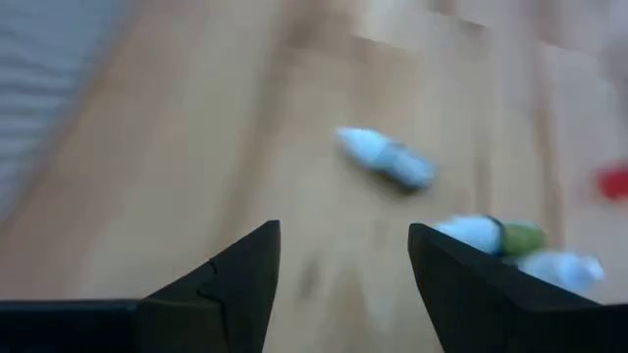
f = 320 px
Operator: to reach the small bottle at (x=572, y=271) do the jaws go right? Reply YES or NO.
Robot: YES.
